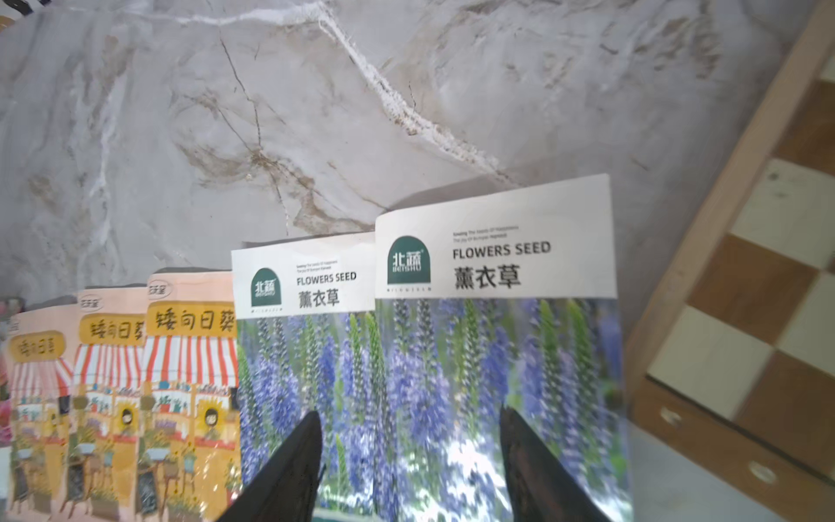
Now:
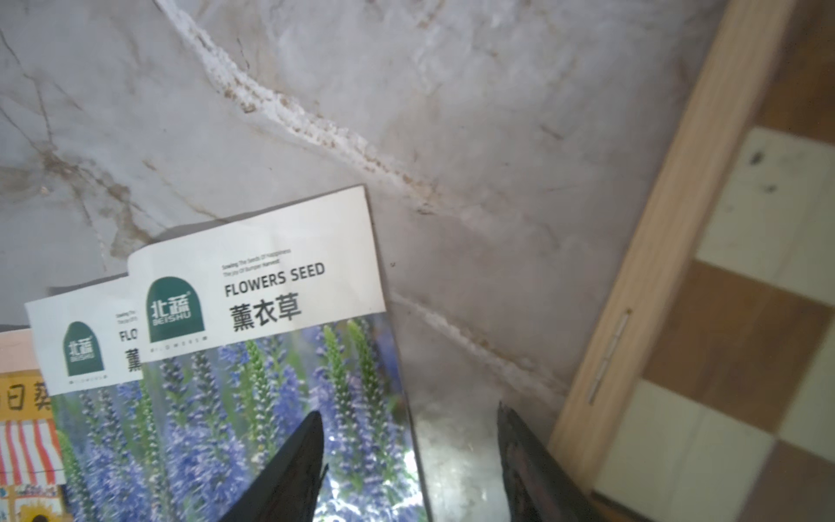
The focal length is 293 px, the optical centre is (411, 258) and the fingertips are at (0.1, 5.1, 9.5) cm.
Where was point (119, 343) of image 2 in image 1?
[295, 286]
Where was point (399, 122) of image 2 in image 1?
[525, 149]
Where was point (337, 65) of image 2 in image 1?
[482, 108]
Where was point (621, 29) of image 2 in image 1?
[699, 99]
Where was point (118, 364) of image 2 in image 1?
[291, 301]
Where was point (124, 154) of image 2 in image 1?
[313, 156]
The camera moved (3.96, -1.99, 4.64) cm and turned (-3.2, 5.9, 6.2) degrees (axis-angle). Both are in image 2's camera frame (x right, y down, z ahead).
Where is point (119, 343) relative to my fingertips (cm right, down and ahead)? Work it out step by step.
Same point in image 1: (295, 286)
Lens distortion: small
Without the rotation = (295, 286) rotated by (3.2, -5.9, -6.2) degrees = (262, 285)
Shift in x = 262 − 119 = 143 px
Pixels from centre = 262 − 411 = -149 px
Depth = (focal length × move right − pixels from centre × move ahead) ÷ shift = (293 × 3.96 − (-149) × 4.64) ÷ 143 = (1160.28 − (-691.36)) ÷ 143 = 1851.64 ÷ 143 = 12.9 cm
Right of the camera ≈ -12.9 cm
Down from the camera ≈ 3.5 cm
Offset = (right, down, depth) − fingertips = (-12.9, 3.5, 12.9) − (0.1, 5.1, 9.5) = (-13.0, -1.6, 3.4) cm
If I closed now, would that point be between the fingertips? no
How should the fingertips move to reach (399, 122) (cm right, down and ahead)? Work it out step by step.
Same point in image 1: (525, 149)
Lens distortion: small
Without the rotation = (525, 149) rotated by (3.2, -5.9, -6.2) degrees = (481, 124)
Shift in x = 481 − 399 = 82 px
Pixels from centre = 481 − 411 = 70 px
Depth = (focal length × move right − pixels from centre × move ahead) ÷ shift = (293 × 3.96 − 70 × 4.64) ÷ 82 = (1160.28 − 324.8) ÷ 82 = 835.48 ÷ 82 = 10.2 cm
Right of the camera ≈ -0.4 cm
Down from the camera ≈ -4.4 cm
Offset = (right, down, depth) − fingertips = (-0.4, -4.4, 10.2) − (0.1, 5.1, 9.5) = (-0.5, -9.5, 0.7) cm
If I closed now, would that point be between the fingertips? no
